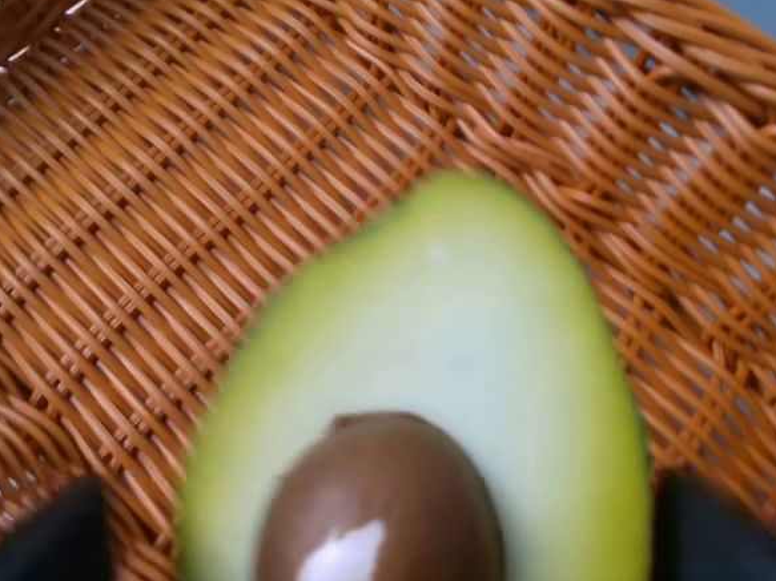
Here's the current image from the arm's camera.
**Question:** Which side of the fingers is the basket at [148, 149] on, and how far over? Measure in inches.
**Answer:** Left: 2.5 inches

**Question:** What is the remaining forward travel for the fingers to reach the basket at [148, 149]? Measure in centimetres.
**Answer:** 13.3 centimetres

